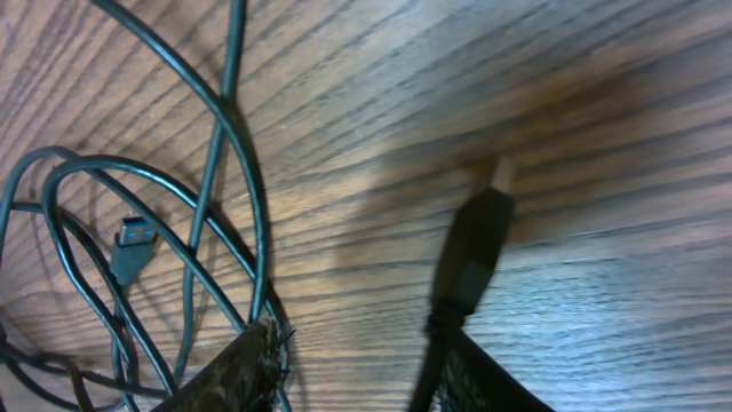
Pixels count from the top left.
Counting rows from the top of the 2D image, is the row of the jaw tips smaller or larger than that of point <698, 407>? Smaller.
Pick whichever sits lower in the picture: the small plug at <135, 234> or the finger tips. The finger tips.
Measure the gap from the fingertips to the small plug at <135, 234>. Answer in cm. About 11.7 cm.
